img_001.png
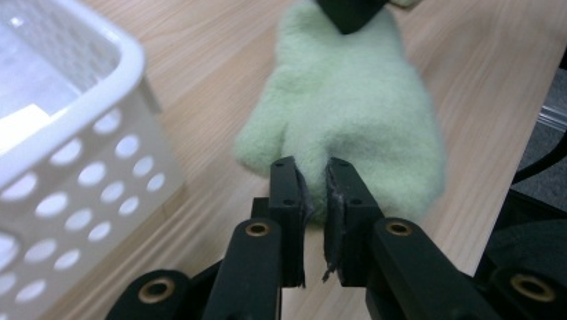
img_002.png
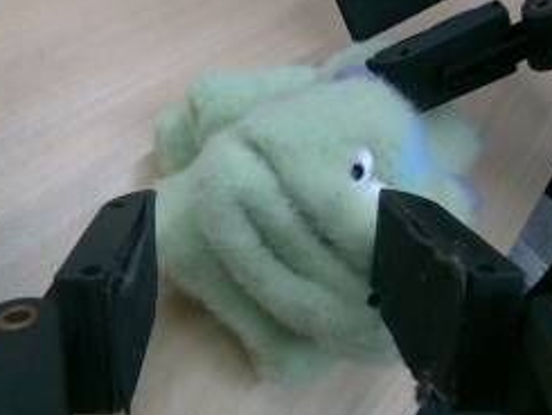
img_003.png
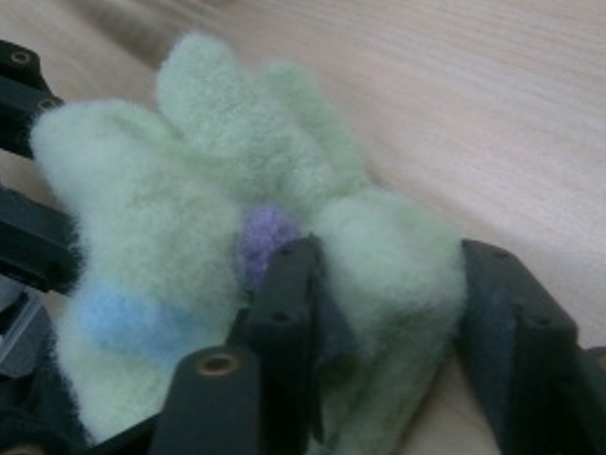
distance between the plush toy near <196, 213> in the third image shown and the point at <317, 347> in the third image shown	57 mm.
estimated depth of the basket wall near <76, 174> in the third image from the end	98 mm.
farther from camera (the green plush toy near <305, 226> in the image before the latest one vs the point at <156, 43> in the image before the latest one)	The point at <156, 43> in the image before the latest one.
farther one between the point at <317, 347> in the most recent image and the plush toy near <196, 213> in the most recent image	The plush toy near <196, 213> in the most recent image.
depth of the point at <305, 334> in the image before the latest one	126 mm.
